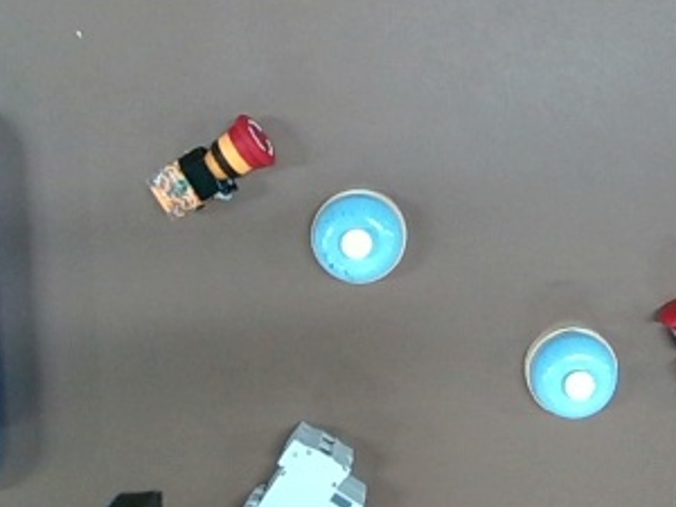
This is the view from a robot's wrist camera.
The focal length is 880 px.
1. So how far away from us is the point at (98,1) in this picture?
about 599 mm
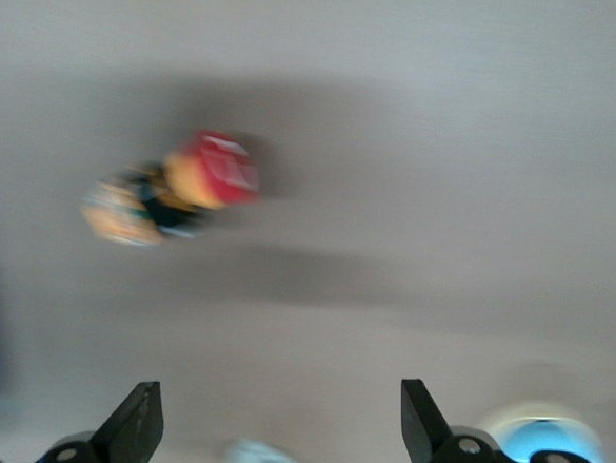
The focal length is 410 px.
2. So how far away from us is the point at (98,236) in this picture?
about 247 mm
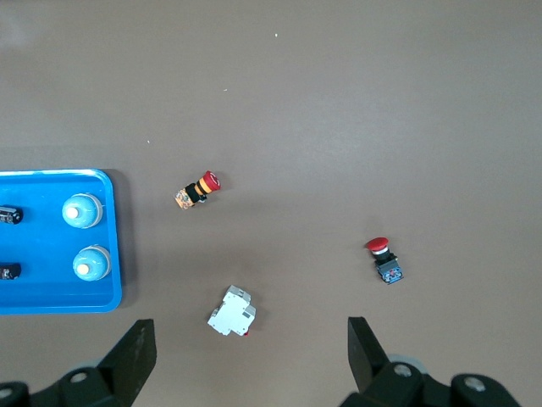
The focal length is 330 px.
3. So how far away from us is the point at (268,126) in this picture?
about 581 mm
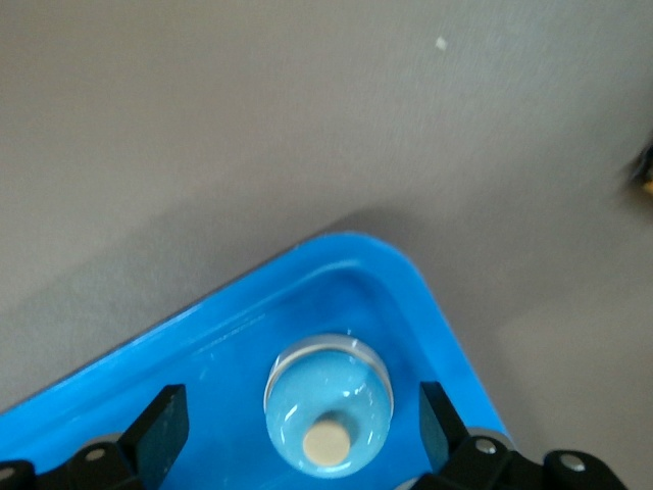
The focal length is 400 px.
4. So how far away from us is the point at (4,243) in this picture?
about 198 mm
